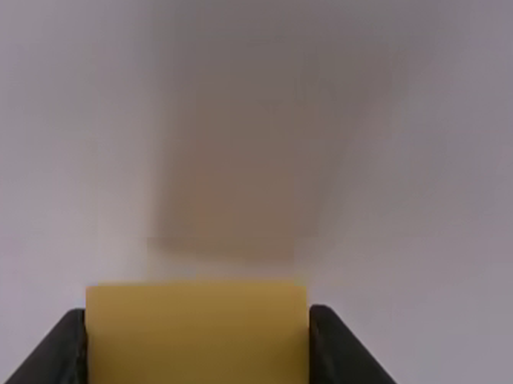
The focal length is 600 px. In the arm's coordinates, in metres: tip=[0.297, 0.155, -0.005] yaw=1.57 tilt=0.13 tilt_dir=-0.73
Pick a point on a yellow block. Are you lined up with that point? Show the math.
Yellow block: pixel (196, 352)
Where the gripper would land: (202, 341)
Error right in the picture: about 0.000 m
Error up in the picture: about 0.007 m
Picture right, in the arm's axes = (cos(yaw), sin(yaw)) = (cos(1.57), sin(1.57)) = (0.001, 1.000)
Picture up, in the arm's axes = (-sin(yaw), cos(yaw)) = (-1.000, 0.001)
Move = error right * picture right + error up * picture up = 0.000 * (0.001, 1.000) + 0.007 * (-1.000, 0.001) = (-0.007, 0.000) m
Target = tip + move = (0.297, 0.155) + (-0.007, 0.000) = (0.290, 0.155) m
Length of the move = sqrt((-0.007)^2 + 0.000^2) = 0.007 m
Lined up (within 0.02 m)? 0.007 < 0.02, so yes
